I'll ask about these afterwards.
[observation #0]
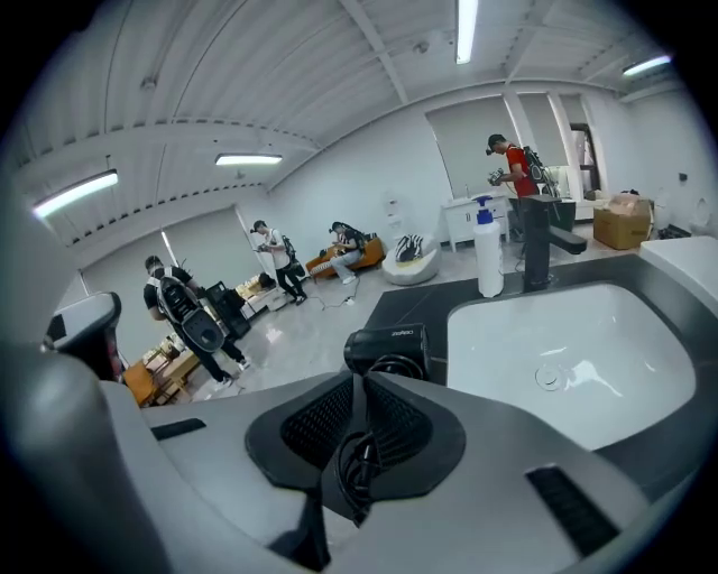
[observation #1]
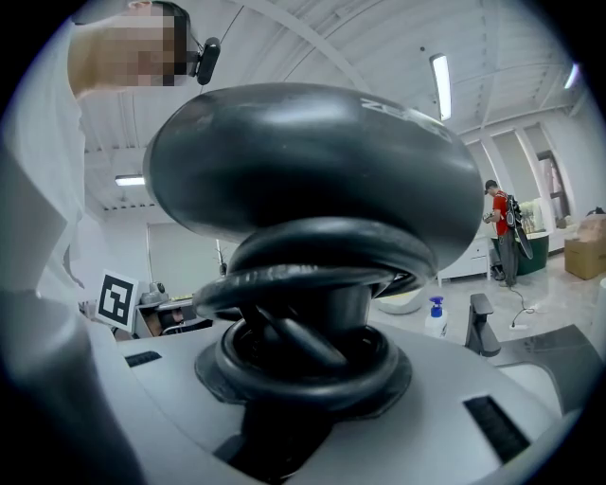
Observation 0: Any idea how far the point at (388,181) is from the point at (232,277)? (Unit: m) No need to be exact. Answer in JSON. {"answer_m": 3.7}
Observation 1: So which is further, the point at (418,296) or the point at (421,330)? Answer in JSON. {"answer": "point at (418,296)"}
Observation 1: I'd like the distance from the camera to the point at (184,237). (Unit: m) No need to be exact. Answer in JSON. {"answer_m": 2.9}
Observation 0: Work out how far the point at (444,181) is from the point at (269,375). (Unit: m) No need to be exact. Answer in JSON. {"answer_m": 3.8}
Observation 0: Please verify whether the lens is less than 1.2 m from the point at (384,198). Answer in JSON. {"answer": false}
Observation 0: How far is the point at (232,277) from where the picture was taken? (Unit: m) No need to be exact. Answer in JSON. {"answer_m": 3.1}
